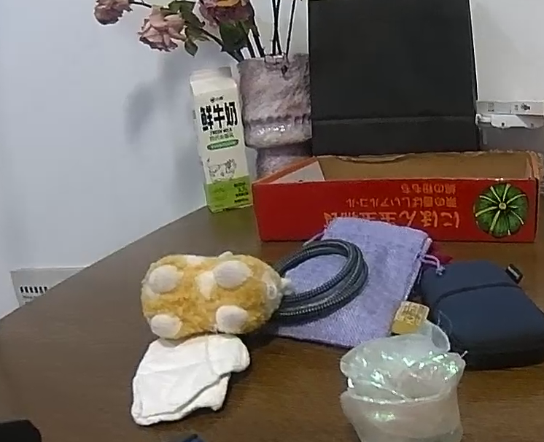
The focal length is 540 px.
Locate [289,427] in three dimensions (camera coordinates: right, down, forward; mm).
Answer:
(8, 113, 284)

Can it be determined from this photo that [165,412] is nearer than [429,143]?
Yes

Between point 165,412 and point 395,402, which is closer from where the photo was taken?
point 395,402

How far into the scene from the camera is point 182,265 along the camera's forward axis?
0.383 metres

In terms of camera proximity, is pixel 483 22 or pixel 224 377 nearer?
pixel 224 377

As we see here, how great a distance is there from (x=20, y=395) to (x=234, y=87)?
619 mm

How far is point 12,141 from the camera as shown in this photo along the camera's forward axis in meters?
1.300

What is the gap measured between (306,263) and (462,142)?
0.430 meters

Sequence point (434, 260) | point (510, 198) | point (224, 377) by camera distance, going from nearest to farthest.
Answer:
1. point (224, 377)
2. point (434, 260)
3. point (510, 198)

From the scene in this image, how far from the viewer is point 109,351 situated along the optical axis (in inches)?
16.53

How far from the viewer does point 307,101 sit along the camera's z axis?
2.828 ft

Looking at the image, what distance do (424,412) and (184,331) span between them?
208 millimetres

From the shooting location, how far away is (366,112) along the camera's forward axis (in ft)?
2.660

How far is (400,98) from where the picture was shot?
0.782 meters

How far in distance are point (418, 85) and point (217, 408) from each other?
606 millimetres

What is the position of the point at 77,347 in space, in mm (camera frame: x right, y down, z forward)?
(-172, 101, 440)

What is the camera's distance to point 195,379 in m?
0.325

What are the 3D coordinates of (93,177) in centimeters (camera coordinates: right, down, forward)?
(-41.6, -11.0, 121.3)

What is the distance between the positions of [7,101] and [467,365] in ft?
4.379

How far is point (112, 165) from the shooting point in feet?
3.878

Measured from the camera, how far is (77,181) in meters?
1.236

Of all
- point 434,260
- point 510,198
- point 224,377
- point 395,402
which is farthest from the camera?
point 510,198

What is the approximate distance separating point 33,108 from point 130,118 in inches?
12.45
